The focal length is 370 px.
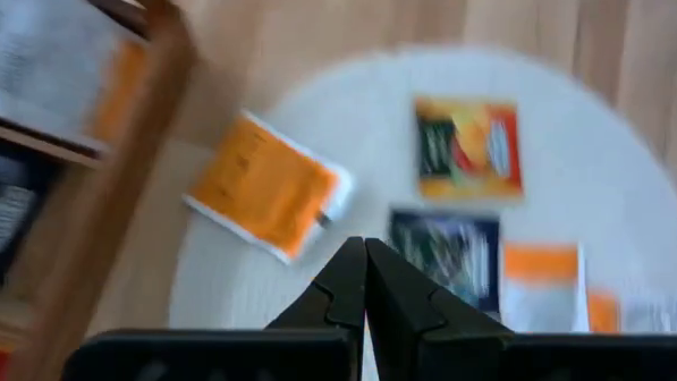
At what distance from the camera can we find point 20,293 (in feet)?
0.546

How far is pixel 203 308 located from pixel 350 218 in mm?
99

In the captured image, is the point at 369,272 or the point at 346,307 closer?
the point at 346,307

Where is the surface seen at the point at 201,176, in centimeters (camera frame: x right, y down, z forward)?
(-7.9, -0.8, 21.0)

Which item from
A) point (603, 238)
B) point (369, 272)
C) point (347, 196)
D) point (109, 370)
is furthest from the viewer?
point (603, 238)

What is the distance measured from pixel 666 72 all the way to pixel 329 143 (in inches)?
11.15

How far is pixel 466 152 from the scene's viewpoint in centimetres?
24.7

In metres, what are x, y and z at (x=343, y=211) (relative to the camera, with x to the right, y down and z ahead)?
(0.003, 0.013, 0.225)

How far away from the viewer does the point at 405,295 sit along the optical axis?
7.1 cm

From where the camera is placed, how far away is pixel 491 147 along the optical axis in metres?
0.251

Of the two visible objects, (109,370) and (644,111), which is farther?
(644,111)

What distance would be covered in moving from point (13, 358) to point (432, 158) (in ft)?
0.766

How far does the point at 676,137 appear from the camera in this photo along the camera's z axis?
0.288m

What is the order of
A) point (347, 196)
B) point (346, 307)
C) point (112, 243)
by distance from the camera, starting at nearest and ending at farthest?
point (346, 307) → point (112, 243) → point (347, 196)

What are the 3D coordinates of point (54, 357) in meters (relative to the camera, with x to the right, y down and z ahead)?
(-0.133, 0.078, 0.168)

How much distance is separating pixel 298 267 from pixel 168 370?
18.3cm

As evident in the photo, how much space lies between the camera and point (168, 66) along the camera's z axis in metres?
0.182

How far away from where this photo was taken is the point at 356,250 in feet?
0.314

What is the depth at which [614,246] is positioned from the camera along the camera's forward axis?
265mm

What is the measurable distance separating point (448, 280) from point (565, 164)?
12.4cm

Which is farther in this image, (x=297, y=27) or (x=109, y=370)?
(x=297, y=27)

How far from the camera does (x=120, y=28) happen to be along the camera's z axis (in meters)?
0.181

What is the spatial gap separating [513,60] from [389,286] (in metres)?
0.248
